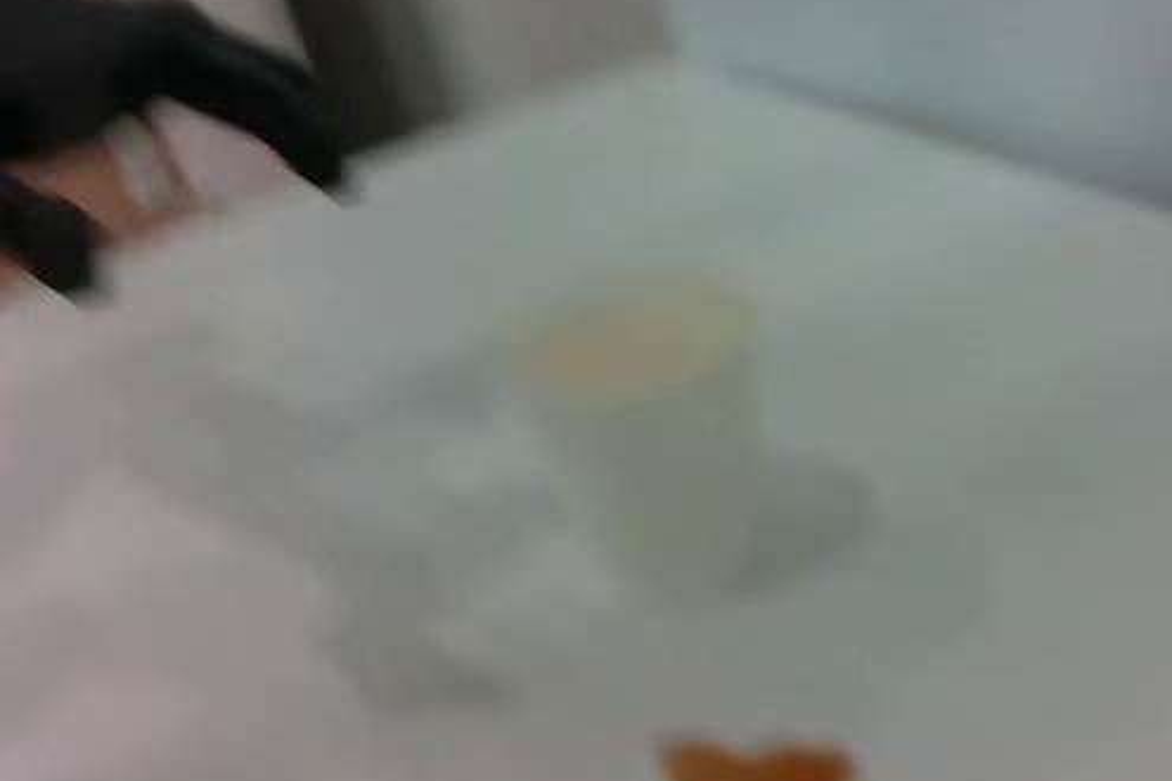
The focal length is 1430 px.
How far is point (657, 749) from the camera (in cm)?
36.3
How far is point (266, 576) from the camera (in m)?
0.461
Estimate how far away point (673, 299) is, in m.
0.425
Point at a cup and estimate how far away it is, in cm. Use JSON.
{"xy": [633, 375], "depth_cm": 39.9}
